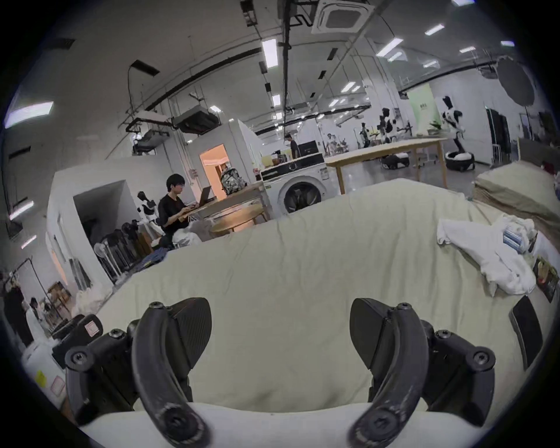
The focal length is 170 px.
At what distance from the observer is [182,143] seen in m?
5.329

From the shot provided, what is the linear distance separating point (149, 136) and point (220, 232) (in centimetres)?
502.9

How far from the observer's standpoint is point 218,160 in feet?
20.997

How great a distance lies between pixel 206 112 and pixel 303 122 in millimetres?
4799

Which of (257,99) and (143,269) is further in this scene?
(257,99)

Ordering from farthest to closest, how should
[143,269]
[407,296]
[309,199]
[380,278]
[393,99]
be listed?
[393,99] → [309,199] → [143,269] → [380,278] → [407,296]

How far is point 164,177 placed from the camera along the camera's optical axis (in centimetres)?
507.5

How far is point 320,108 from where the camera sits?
23.061 feet

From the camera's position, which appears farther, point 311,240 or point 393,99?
point 393,99

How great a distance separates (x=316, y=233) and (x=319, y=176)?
94.3cm

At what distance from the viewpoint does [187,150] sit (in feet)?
18.595

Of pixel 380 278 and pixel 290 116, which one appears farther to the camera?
pixel 290 116

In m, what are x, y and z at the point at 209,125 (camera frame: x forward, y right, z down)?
(5.041, -2.594, -3.611)

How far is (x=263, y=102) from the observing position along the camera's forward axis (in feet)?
23.240

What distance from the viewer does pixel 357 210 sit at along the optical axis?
68.6cm

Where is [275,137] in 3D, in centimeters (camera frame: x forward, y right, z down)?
(783.8, -25.0, -445.5)

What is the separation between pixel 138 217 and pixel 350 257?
18.058 feet

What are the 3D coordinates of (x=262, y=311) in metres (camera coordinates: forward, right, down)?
(0.373, -0.042, 0.215)

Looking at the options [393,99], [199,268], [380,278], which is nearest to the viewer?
[380,278]

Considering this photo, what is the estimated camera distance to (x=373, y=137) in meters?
5.169

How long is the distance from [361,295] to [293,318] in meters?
0.159

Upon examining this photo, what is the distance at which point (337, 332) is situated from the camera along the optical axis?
261mm

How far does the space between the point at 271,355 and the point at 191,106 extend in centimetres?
852.3
